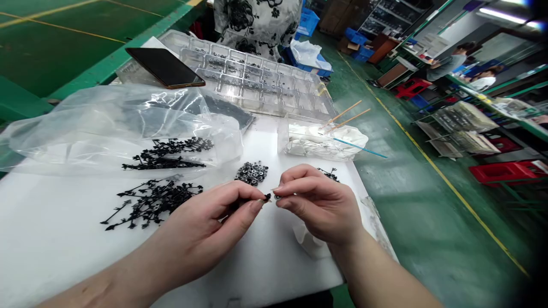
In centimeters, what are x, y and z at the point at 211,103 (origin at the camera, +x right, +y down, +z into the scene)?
(-12.4, -13.8, 27.5)

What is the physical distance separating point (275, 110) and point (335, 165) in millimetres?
255

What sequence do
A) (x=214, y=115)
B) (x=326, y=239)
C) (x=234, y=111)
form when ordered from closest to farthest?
(x=326, y=239) < (x=214, y=115) < (x=234, y=111)

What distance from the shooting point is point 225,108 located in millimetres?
287

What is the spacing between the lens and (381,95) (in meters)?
3.136

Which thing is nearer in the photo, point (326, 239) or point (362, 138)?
point (326, 239)

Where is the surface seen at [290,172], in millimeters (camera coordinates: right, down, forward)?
(22, 29, 159)

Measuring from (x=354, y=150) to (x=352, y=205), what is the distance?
0.738ft

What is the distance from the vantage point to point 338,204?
0.140m

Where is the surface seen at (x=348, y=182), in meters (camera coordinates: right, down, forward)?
(0.185, 0.091, 0.320)

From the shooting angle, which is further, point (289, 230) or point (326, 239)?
point (289, 230)

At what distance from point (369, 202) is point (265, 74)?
0.594m

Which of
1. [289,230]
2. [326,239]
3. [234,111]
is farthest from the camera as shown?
[234,111]

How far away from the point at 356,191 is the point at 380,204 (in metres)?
1.600

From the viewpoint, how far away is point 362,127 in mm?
2263

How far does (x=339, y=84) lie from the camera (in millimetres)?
2575

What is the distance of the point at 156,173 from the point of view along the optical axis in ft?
0.695

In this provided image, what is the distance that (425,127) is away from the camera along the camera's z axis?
2.851 meters

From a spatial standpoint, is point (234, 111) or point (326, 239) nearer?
point (326, 239)

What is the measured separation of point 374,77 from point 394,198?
12.489 ft

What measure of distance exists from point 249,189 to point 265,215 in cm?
11.6

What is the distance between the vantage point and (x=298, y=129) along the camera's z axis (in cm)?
33.3

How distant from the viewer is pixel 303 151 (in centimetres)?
30.3
